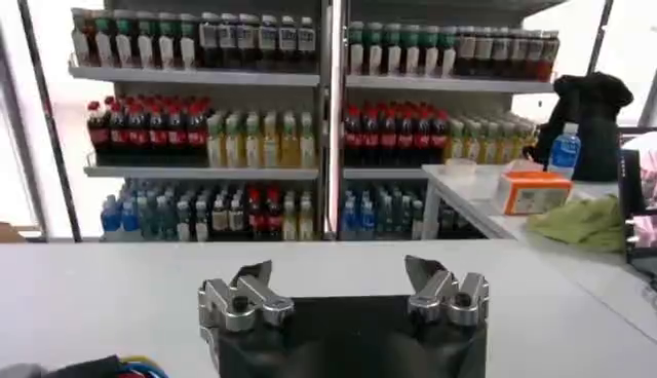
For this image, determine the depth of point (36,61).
Approximately 107 centimetres.
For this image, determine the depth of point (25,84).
Approximately 173 centimetres.
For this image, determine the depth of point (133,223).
Approximately 136 centimetres.
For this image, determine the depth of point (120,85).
Approximately 151 centimetres.
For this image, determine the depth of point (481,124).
Approximately 142 centimetres.
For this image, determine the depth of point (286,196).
Approximately 146 centimetres.
